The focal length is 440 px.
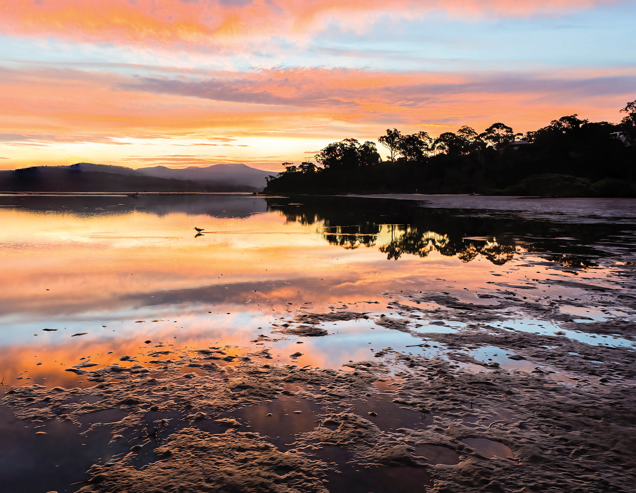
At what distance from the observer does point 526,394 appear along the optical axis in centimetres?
594

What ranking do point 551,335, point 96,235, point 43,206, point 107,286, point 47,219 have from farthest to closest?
1. point 43,206
2. point 47,219
3. point 96,235
4. point 107,286
5. point 551,335

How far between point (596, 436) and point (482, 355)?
2497mm

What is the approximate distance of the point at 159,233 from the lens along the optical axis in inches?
1076

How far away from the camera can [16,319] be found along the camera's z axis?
9.09 meters

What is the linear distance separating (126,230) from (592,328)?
27053 mm

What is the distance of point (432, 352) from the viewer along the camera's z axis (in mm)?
7485

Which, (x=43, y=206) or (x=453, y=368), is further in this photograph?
(x=43, y=206)

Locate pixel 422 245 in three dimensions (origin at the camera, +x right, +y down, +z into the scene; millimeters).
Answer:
(4980, -49, 21239)

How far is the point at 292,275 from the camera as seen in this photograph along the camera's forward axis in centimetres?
1403

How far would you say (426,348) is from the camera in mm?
7695

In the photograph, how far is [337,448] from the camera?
15.3ft

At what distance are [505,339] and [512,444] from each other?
3.62 metres

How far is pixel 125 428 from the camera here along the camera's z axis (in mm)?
4972

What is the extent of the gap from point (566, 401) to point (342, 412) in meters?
2.91

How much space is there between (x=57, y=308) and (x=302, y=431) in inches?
300

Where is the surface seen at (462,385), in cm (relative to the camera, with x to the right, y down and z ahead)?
(201, 195, 620)

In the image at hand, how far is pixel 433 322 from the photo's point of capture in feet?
29.9

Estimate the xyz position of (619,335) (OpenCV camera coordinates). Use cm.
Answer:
(556, 164, 828)

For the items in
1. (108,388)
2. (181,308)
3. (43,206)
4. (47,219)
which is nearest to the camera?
(108,388)

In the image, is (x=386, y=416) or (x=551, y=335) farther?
(x=551, y=335)

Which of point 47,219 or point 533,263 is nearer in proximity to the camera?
point 533,263

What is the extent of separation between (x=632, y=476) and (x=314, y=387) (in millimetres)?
3555
